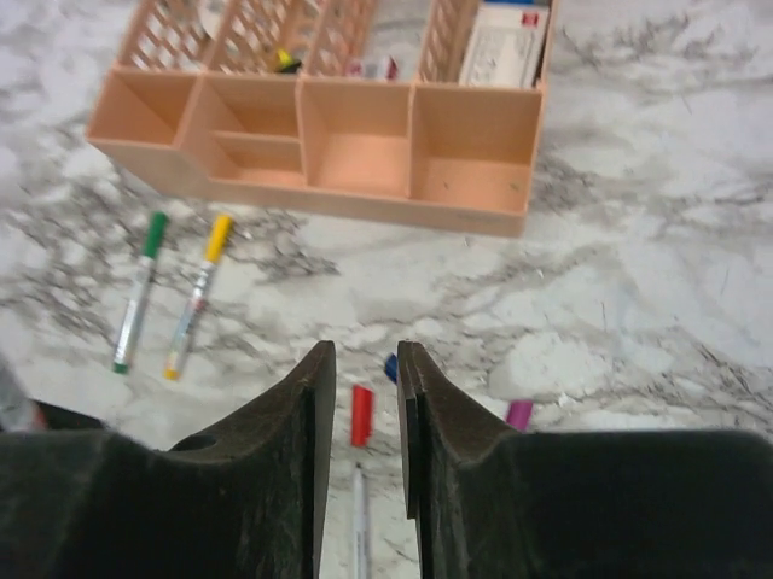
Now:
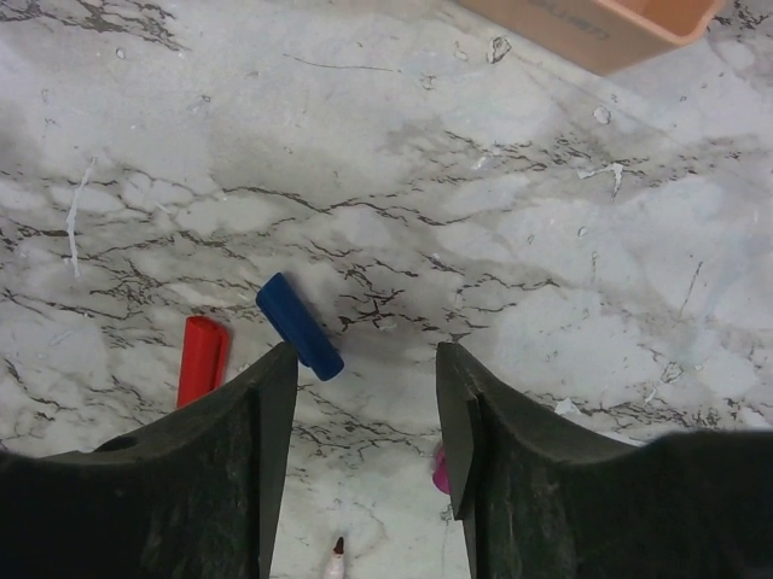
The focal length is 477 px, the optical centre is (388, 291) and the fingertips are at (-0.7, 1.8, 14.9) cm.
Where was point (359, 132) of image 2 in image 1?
[418, 286]
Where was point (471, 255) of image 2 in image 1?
[483, 327]
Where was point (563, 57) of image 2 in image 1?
[496, 236]
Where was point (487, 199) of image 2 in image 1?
[482, 300]
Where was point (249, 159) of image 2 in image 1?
[372, 309]
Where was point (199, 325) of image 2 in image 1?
[358, 392]
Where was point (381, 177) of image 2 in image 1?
[431, 303]
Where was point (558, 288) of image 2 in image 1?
[533, 333]
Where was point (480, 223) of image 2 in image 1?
[482, 311]
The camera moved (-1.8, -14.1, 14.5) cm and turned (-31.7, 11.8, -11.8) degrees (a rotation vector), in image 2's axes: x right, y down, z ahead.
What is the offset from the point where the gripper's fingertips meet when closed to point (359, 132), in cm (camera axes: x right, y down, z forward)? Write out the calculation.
Same point in image 1: (418, 286)
Lens distortion: small
With the camera's turn undone = (418, 286) rotated by (31.7, -11.8, 11.8) degrees = (346, -14)
Disparity in y = -14 - 132 = -146 px
Pixels from centre = -14 - 291 = -305 px
Depth = (focal length * move down - pixels from centre * move ahead) / disparity = (477 * (-14.1) - (-305) * 14.5) / (-146) = (-6725.7 - (-4422.5)) / (-146) = -2303.2 / (-146) = 15.8 cm
Right of the camera = (x - centre x) * depth / focal length = (359 - 388) * 15.8 / 477 = -1.0 cm
Down from the camera = (y - centre y) * depth / focal length = (132 - 291) * 15.8 / 477 = -5.3 cm
Offset = (right, down, depth) - fingertips = (-1.0, -5.3, 15.8) - (-0.7, 1.8, 14.9) = (-0.3, -7.1, 0.9) cm
Between the fingers? no
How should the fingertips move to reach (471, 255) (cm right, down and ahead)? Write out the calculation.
Same point in image 1: (483, 327)
Lens distortion: small
With the camera's turn undone = (483, 327) rotated by (31.7, -11.8, 11.8) degrees = (406, 58)
Disparity in y = 58 - 255 = -197 px
Pixels from centre = 58 - 291 = -233 px
Depth = (focal length * move down - pixels from centre * move ahead) / disparity = (477 * (-14.1) - (-233) * 14.5) / (-197) = (-6725.7 - (-3378.5)) / (-197) = -3347.2 / (-197) = 17.0 cm
Right of the camera = (x - centre x) * depth / focal length = (471 - 388) * 17.0 / 477 = 3.0 cm
Down from the camera = (y - centre y) * depth / focal length = (255 - 291) * 17.0 / 477 = -1.3 cm
Offset = (right, down, depth) - fingertips = (3.0, -1.3, 17.0) - (-0.7, 1.8, 14.9) = (3.7, -3.1, 2.1) cm
Between the fingers? no
